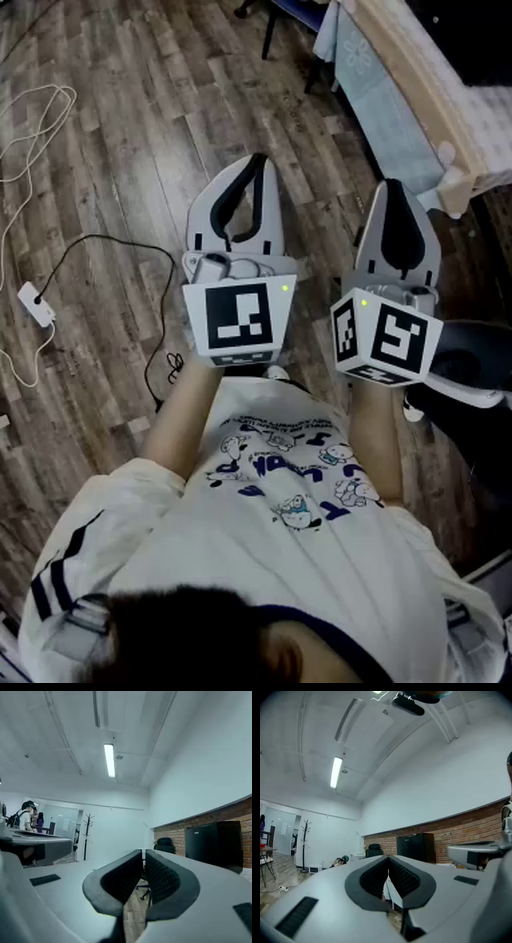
(1) Tell which is farther away: the spot at <61, 788> or the spot at <218, 754>.
Solution: the spot at <61, 788>
(2) distance from camera to the spot at <180, 839>? No need to be exact. Say it as you would aloud.
Solution: one hundred sixty-six centimetres
(3) Camera distance of the spot at <175, 763>? No need to be exact. Say it as you would aloud.
Solution: one hundred sixty centimetres
(4) Which is farther from the spot the photo was taken from, the spot at <228, 814> or the spot at <86, 793>?
Solution: the spot at <86, 793>
(5) What's the as-the-crow-flies distance from the spot at <175, 763> to the spot at <218, 754>? No need to be exact. Say it as you would aloud.
Solution: one hundred nine centimetres
(6) What's the depth to the spot at <142, 793>? No need to be exact. Say it as you would aloud.
Solution: three hundred sixty-eight centimetres
(7) Work out how far the spot at <180, 839> is from the spot at <86, 793>. No need to be exact. Say it as you would aloud.
Solution: three hundred fifty-four centimetres
(8) The spot at <142, 793> is how far from the spot at <61, 788>? No need to be exact. Say it as you would aloud.
Solution: three hundred forty-three centimetres
